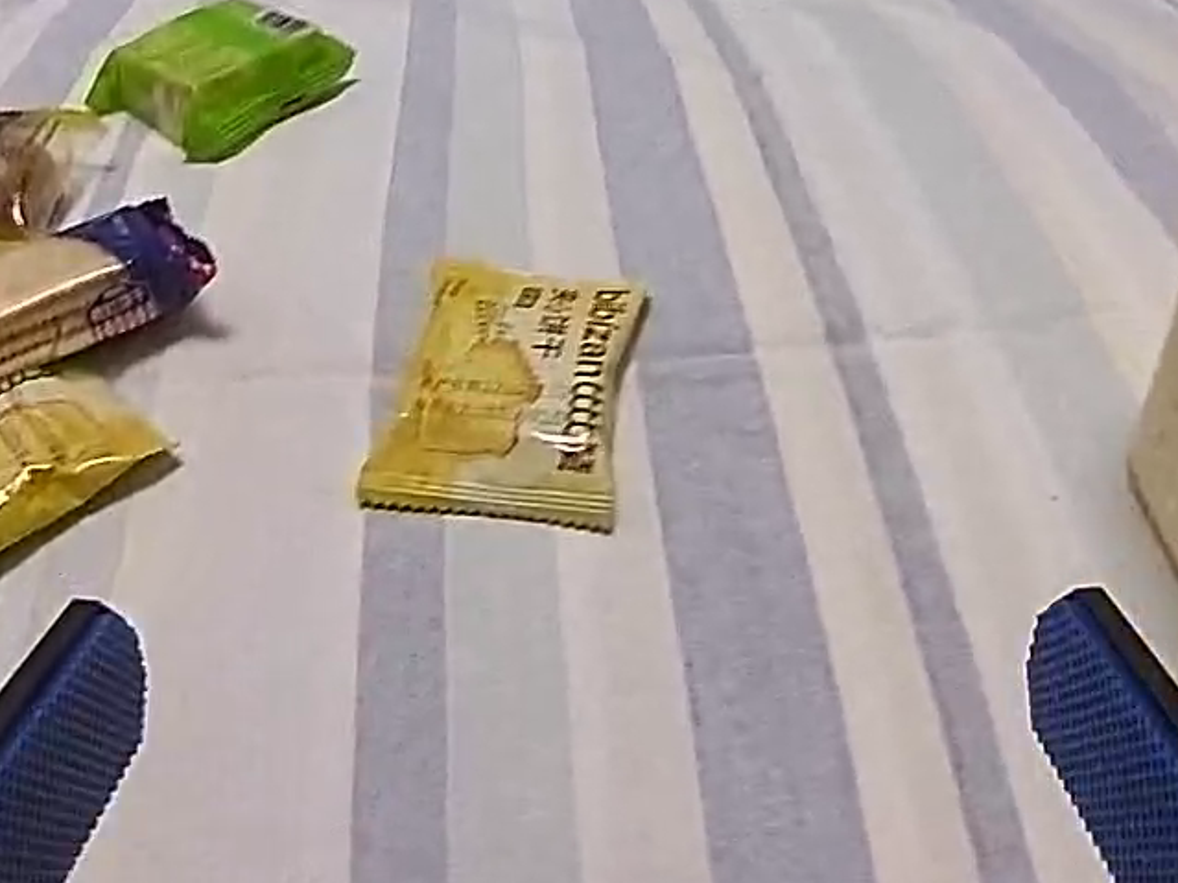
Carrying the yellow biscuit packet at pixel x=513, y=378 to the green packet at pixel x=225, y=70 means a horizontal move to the left in the frame.
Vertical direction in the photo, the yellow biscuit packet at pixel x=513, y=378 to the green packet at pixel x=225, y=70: up.
